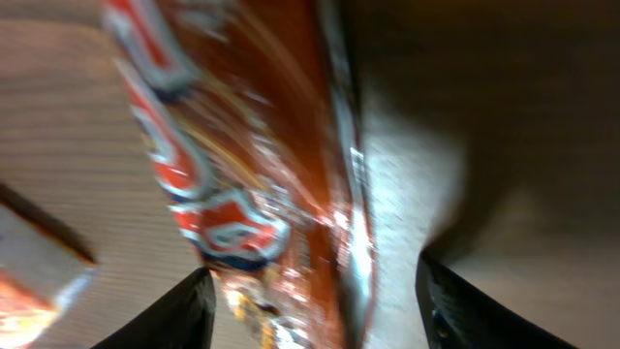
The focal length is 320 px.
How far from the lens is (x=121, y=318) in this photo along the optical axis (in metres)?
0.170

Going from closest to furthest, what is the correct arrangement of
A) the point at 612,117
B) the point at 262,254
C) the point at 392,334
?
the point at 612,117 < the point at 262,254 < the point at 392,334

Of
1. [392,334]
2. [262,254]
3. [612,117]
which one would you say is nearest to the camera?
[612,117]

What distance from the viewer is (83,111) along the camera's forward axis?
3.60 inches

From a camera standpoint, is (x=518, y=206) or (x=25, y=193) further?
(x=25, y=193)

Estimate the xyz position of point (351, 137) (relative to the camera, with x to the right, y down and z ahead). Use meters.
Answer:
(0.010, -0.008, 0.073)

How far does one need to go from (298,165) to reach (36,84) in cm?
8.2

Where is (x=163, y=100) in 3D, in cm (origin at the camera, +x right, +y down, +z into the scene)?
(-3.1, -1.6, 6.8)

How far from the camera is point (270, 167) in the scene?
72 millimetres

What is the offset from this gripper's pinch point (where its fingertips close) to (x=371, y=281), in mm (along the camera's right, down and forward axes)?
(20, -1, 4)

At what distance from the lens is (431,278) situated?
0.280ft

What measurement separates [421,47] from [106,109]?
0.085 metres

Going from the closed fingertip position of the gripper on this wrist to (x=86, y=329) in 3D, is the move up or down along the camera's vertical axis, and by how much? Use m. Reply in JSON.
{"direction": "down", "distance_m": 0.062}

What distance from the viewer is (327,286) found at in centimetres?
8.6

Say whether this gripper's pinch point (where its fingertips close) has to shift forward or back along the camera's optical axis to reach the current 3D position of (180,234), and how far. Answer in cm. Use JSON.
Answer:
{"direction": "forward", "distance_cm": 1.9}

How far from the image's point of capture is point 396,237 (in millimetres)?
90

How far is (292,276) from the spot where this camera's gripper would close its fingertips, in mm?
12

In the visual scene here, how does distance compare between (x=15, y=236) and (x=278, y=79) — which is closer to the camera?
(x=278, y=79)

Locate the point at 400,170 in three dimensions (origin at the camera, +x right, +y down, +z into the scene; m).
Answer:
(0.023, -0.001, 0.077)

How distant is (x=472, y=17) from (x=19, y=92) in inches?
4.79

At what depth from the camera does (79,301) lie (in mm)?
171

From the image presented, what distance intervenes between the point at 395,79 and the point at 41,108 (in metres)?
0.104

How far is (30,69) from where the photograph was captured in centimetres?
8.7

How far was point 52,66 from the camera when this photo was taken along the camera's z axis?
0.085 meters

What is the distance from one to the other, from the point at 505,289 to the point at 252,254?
0.074 m
